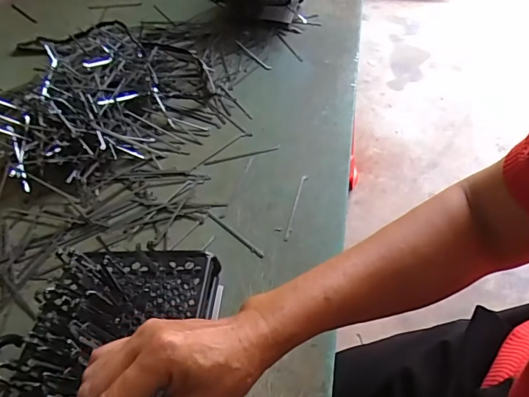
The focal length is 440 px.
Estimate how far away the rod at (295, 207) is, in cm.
56.4
